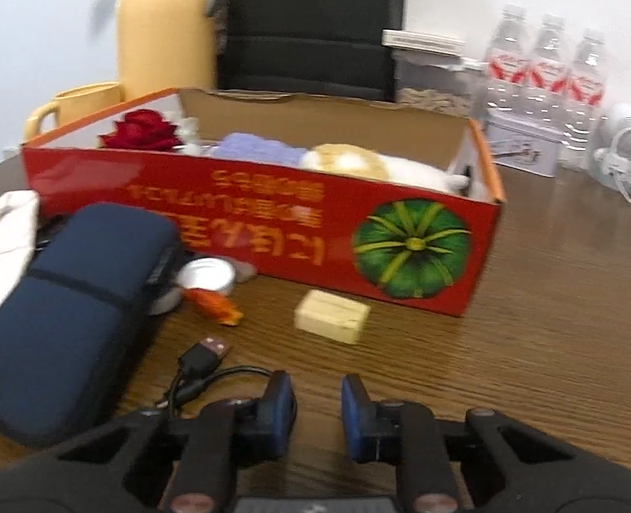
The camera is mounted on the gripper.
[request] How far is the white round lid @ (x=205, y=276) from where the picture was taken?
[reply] 22.3 centimeters
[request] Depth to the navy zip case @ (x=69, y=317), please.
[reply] 15.3 centimeters
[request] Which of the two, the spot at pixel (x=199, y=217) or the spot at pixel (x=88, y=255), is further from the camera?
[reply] The spot at pixel (x=199, y=217)
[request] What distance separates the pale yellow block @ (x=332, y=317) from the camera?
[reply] 19.9 centimeters
